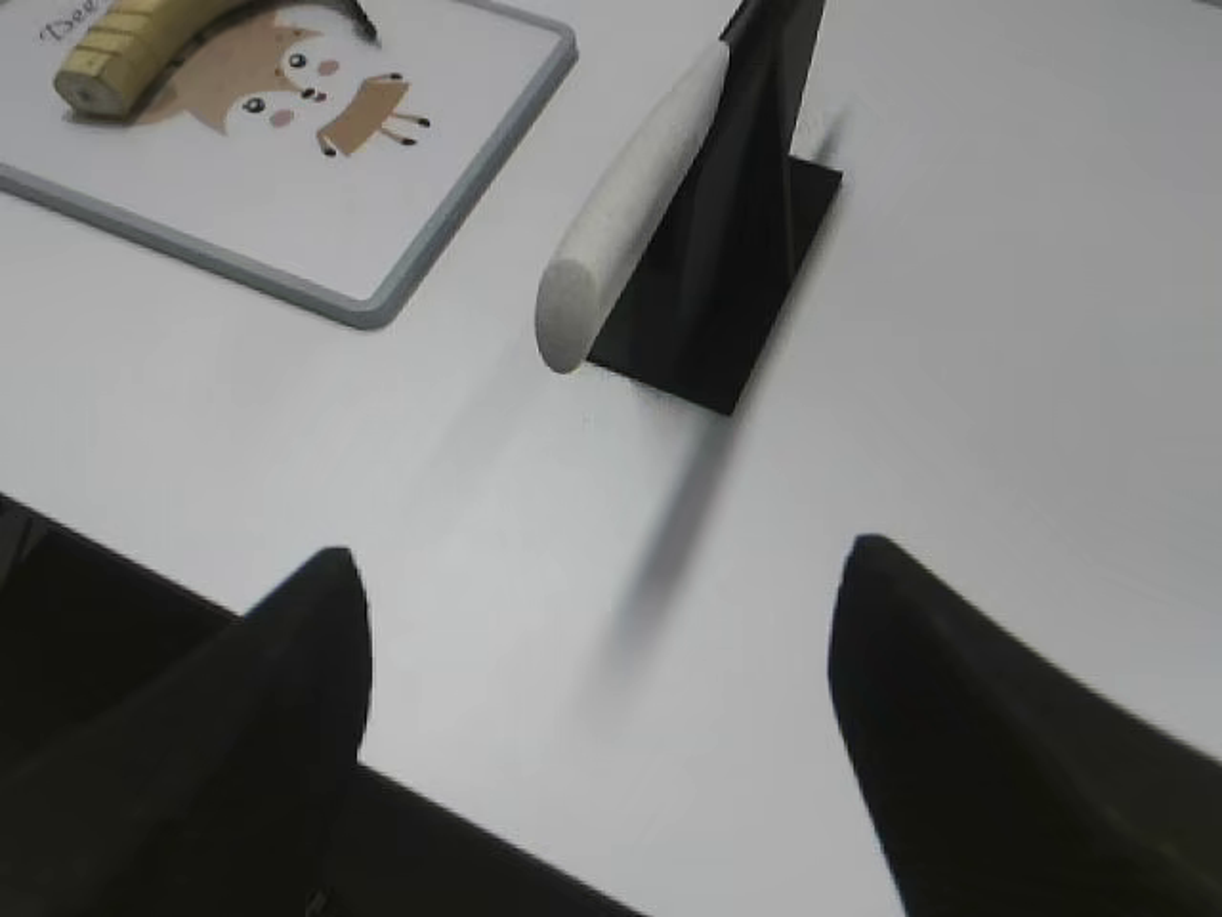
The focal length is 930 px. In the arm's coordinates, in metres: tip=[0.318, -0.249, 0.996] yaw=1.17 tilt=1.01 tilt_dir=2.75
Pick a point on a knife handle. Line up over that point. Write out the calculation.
Knife handle: pixel (631, 201)
Where the gripper would land: (616, 882)
Error right in the image ≈ 0.009 m
Error up in the image ≈ 0.155 m
Image right, in the arm's axes = (cos(yaw), sin(yaw)) = (cos(1.17), sin(1.17)) = (0.390, 0.921)
Image up, in the arm's axes = (-sin(yaw), cos(yaw)) = (-0.921, 0.390)
Move = error right × image right + error up × image up = 0.009 × (0.390, 0.921) + 0.155 × (-0.921, 0.390) = (-0.139, 0.069) m
Goal = tip + move = (0.318, -0.249) + (-0.139, 0.069) = (0.179, -0.180) m
Length of the move = √((-0.139)² + 0.069²) = 0.155 m
Already lined up (within 0.02 m)? 0.155 ≥ 0.02, so no
